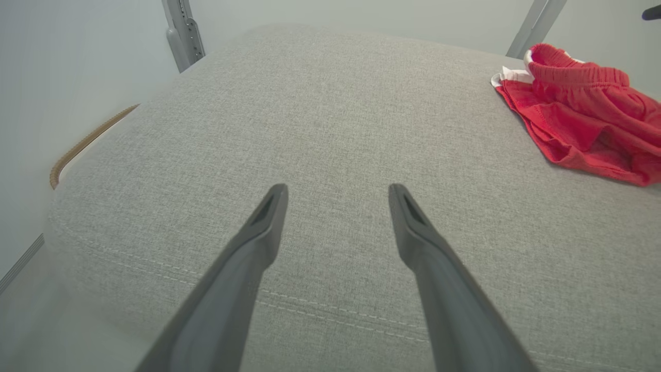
[INFO] deeper object, pixel (229, 24) vs the red garment at (578, 123): pixel (229, 24)
[INFO] distance from camera to pixel (222, 163): 21 cm
[INFO] pixel (457, 18) observed depth: 66 cm
[INFO] farther of pixel (280, 336) and pixel (436, 20): pixel (436, 20)
[INFO] pixel (510, 53) / the red garment at (578, 123) distance: 62 cm
[INFO] pixel (510, 53) camera depth: 69 cm
[INFO] pixel (207, 202) depth estimate: 19 cm
